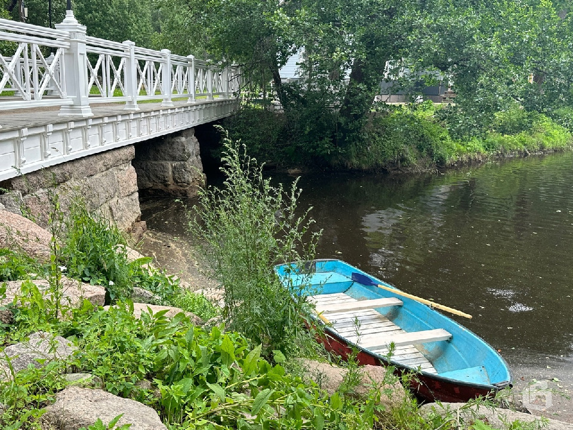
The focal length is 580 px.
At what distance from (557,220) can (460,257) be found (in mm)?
5275

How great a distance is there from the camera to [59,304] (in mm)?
4098

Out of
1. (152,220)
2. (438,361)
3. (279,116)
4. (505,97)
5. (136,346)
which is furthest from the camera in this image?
(279,116)

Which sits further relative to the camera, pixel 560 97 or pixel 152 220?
pixel 560 97

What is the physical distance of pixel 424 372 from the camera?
5.95 metres

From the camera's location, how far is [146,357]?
3.60m

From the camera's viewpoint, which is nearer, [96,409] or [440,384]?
[96,409]

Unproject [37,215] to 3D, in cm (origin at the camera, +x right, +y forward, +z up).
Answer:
(-314, 736, 0)

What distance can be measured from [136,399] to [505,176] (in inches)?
877

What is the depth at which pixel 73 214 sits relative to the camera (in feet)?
19.5

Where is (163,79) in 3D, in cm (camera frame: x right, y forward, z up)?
(-320, 1514, 352)

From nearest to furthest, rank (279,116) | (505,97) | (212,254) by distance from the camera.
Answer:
(212,254) < (505,97) < (279,116)

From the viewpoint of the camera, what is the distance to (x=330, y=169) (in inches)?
899

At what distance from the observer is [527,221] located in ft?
52.5

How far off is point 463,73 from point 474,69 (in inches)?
15.9

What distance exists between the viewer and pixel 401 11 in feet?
63.0

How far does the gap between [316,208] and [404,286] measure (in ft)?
21.6

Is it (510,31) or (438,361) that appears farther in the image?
(510,31)

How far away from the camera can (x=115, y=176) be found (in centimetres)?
1102

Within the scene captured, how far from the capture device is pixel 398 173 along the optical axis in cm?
2309

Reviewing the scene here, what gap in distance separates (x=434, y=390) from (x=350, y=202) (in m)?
12.1

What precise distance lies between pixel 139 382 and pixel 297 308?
5.57 ft

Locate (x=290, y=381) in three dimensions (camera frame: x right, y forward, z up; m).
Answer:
(0.03, 3.79, -1.08)
